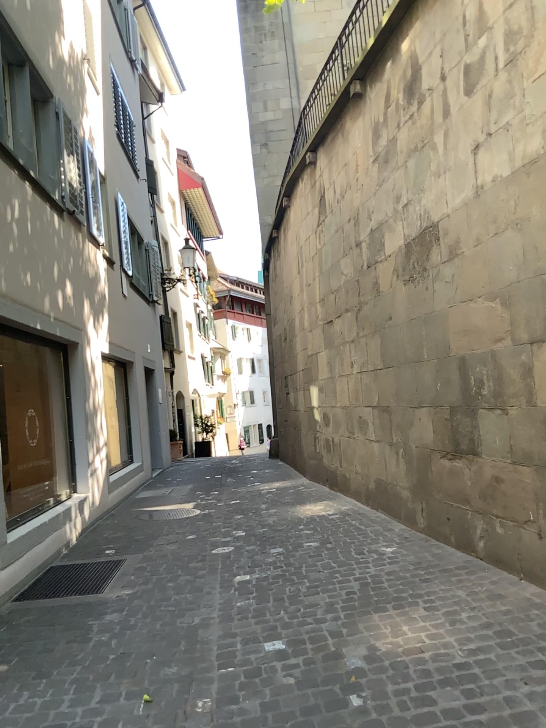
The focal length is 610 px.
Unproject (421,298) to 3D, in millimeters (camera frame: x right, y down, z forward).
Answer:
(1149, -496, 4746)

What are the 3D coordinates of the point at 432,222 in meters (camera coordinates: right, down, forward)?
(1.16, -1.03, 4.46)

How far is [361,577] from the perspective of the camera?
390 centimetres

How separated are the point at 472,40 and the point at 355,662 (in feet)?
12.0

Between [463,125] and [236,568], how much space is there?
11.3 feet

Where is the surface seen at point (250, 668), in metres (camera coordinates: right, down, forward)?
(-0.11, 1.44, 2.86)

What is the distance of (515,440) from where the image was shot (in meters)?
3.58

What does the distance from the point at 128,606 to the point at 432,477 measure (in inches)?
93.3

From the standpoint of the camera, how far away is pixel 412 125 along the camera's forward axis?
4.72 m

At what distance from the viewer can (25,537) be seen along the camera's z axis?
15.4ft

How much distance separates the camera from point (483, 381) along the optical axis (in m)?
3.88

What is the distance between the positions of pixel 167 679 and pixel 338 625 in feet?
3.01

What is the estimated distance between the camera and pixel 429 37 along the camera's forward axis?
14.4 feet

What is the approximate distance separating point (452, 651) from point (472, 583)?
2.83ft

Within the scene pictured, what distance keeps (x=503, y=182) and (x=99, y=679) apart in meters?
3.42

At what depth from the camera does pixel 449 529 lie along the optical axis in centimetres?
437

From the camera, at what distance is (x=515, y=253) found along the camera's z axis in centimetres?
347

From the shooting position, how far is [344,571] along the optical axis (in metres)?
4.06
